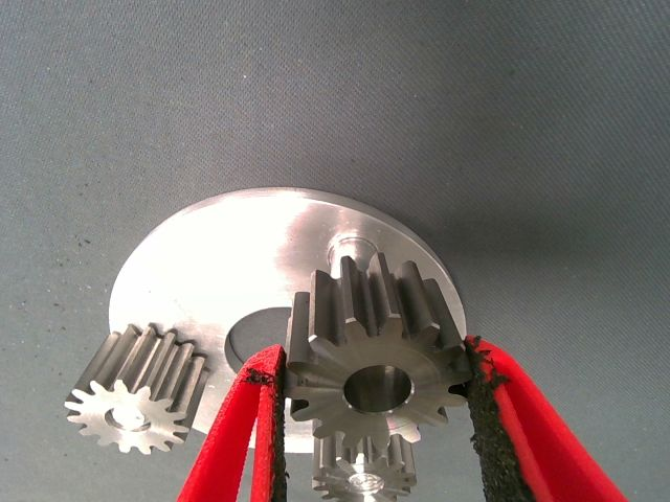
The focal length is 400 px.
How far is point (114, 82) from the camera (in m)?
0.11
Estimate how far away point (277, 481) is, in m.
0.07
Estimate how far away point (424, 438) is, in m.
0.20
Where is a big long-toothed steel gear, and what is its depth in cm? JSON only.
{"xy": [375, 360], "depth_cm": 8.3}
